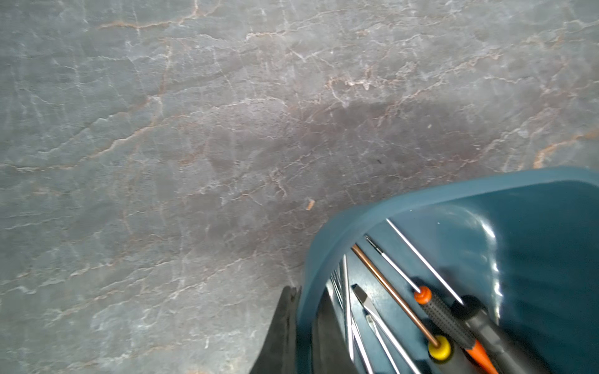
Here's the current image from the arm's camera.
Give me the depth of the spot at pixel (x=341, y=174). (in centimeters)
17.1
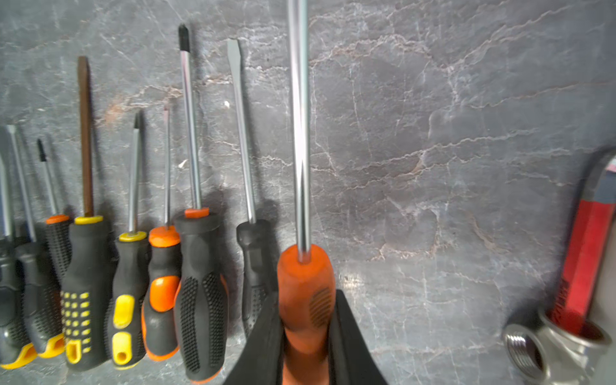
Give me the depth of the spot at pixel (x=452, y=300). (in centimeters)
13.6
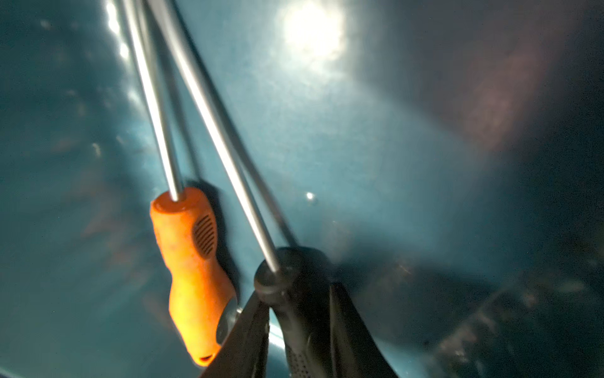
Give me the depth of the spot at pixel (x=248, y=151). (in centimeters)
7.5
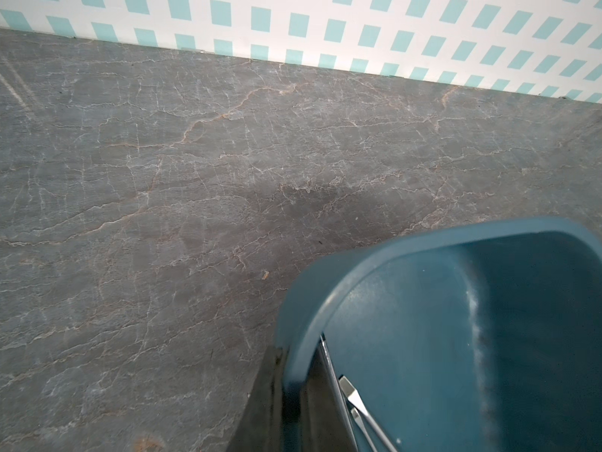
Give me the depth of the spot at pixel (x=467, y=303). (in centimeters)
17.5
